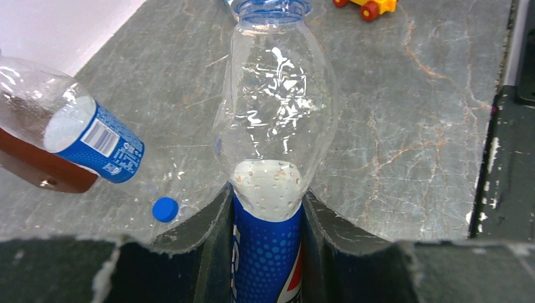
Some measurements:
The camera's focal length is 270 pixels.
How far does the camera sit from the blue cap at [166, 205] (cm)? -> 33.8 cm.
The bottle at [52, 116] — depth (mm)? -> 222 mm.
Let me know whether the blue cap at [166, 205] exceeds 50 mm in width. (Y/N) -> N.
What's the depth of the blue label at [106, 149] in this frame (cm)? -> 26.7 cm.
